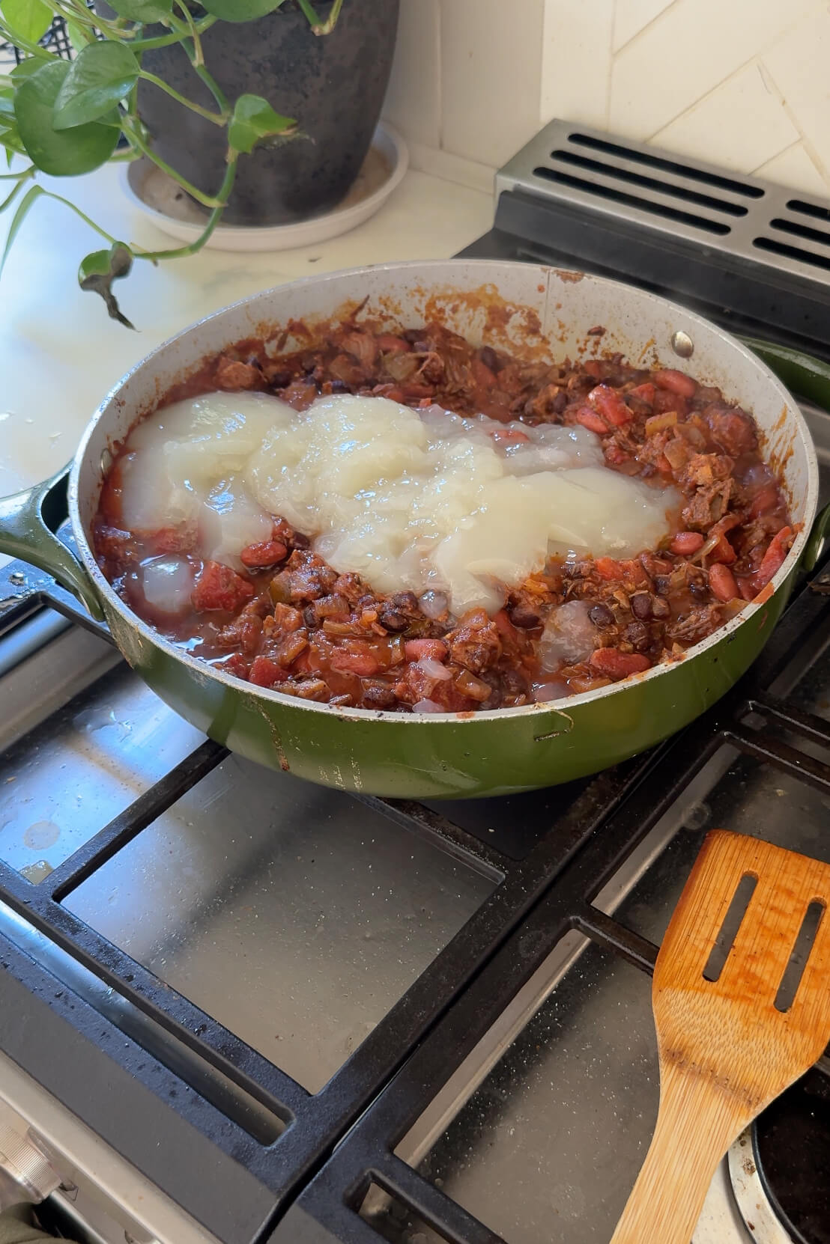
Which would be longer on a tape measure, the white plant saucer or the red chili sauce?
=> I'd go with the red chili sauce.
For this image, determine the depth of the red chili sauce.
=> Looks like 71.4 centimeters.
